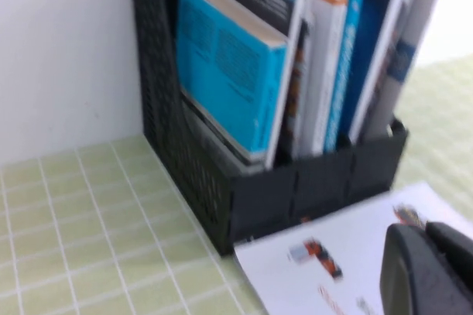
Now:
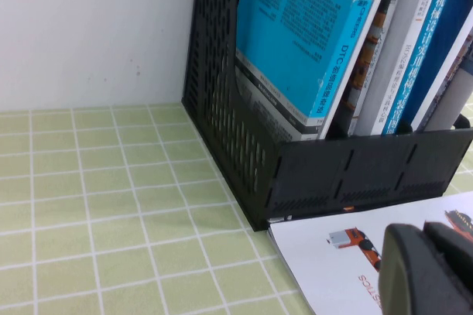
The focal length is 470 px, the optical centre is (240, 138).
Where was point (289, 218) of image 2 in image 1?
[252, 238]
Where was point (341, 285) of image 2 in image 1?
[304, 296]
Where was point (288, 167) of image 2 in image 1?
[241, 197]
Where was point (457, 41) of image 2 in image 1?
[376, 58]
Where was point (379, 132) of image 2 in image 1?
[320, 150]
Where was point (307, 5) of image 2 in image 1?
[233, 52]
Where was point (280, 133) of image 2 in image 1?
[230, 166]
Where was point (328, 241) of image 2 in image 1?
[288, 256]
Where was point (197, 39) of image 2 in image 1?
[146, 76]
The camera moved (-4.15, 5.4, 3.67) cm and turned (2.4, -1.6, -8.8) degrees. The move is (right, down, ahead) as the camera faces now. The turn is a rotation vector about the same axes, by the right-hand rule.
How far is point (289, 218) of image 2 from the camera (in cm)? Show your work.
Same point in image 1: (252, 238)
Lens distortion: small
Corrected for the turn = (252, 238) rotated by (-2.4, 1.6, 8.8) degrees = (248, 260)
Disparity in y = 260 − 218 = 42 px
Pixels from centre = 260 − 138 = 122 px
Depth = (focal length × move down − pixels from centre × move ahead) ÷ disparity = (470 × 5.4 − 122 × 3.67) ÷ 42 = (2538 − 447.74) ÷ 42 = 2090.26 ÷ 42 = 49.8 cm
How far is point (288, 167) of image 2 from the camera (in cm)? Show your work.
Same point in image 1: (241, 197)
Lens distortion: small
Corrected for the turn = (241, 197) rotated by (-2.4, 1.6, 8.8) degrees = (244, 218)
Disparity in y = 218 − 167 = 51 px
Pixels from centre = 218 − 138 = 80 px
Depth = (focal length × move down − pixels from centre × move ahead) ÷ disparity = (470 × 5.4 − 80 × 3.67) ÷ 51 = (2538 − 293.6) ÷ 51 = 2244.4 ÷ 51 = 44.0 cm
